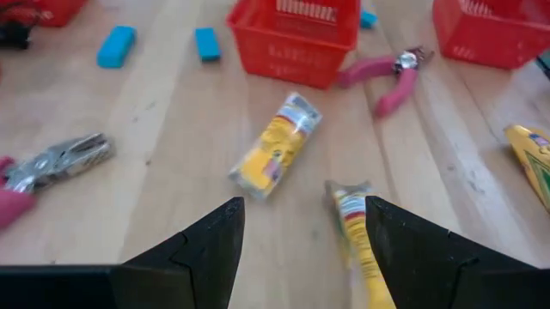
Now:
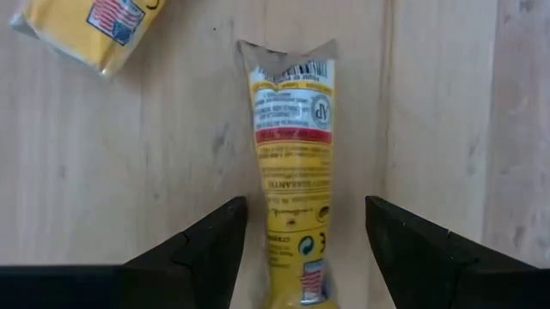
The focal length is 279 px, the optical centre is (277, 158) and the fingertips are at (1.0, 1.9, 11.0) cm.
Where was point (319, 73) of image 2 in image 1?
[366, 191]
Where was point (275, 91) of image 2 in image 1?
[351, 197]
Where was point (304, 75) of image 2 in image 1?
[361, 191]
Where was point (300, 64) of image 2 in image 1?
[358, 187]
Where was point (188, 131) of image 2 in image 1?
[297, 229]
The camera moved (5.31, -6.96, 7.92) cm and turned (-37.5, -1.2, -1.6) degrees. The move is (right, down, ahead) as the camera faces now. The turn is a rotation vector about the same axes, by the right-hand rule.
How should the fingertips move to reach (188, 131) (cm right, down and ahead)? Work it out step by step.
Match in image 1: (297, 229)
Lens distortion: small
With the camera's turn undone = (297, 229) rotated by (37.5, 1.2, 1.6) degrees = (305, 39)
Shift in x = 305 - 188 = 117 px
Pixels from centre = 305 - 277 = 28 px
Depth = (focal length · move right - pixels from centre · move ahead) / shift = (279 · 5.31 - 28 · 7.92) / 117 = (1481.49 - 221.76) / 117 = 1259.73 / 117 = 10.8 cm
Right of the camera = (x - centre x) · depth / focal length = (188 - 277) · 10.8 / 279 = -3.4 cm
Down from the camera = (y - centre y) · depth / focal length = (131 - 158) · 10.8 / 279 = -1.0 cm
From the fingertips = (right, down, depth) - fingertips = (-3.4, -1.0, 10.8) - (1.0, 1.9, 11.0) = (-4.4, -2.9, -0.2) cm
Between the fingers? no
